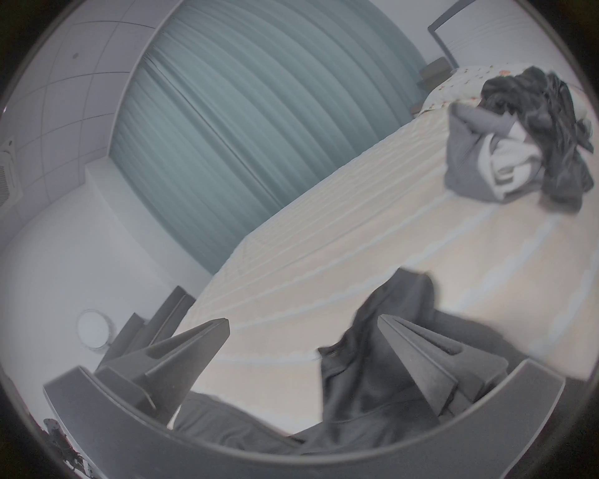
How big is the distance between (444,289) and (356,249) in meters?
0.151

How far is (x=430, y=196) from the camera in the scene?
22.0cm

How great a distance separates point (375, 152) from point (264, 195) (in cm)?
104.0

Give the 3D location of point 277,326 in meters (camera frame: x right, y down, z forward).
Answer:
(-0.037, 0.143, 0.244)

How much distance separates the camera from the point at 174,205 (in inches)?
64.21

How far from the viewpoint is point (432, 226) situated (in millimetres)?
180

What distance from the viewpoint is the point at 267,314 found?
28.9 cm

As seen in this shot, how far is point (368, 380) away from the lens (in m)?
0.099

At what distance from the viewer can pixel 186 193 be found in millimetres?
1535

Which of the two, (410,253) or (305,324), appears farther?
(305,324)

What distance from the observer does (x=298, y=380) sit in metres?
0.147

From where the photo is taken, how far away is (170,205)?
1.644 m

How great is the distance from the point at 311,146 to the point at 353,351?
4.312ft

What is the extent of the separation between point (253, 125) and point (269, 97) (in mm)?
257

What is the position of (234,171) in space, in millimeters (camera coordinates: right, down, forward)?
(-596, -620, 1347)

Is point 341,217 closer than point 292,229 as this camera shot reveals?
Yes

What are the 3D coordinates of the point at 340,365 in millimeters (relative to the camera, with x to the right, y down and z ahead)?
(39, 117, 125)

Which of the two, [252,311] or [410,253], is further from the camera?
[252,311]

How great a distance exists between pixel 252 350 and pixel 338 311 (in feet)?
0.542

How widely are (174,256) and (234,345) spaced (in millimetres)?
2291

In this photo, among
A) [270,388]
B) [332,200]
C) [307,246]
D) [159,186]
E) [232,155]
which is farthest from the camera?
[159,186]

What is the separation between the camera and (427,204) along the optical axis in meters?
0.214

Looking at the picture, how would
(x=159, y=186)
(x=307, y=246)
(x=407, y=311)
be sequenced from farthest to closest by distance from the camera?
(x=159, y=186), (x=307, y=246), (x=407, y=311)
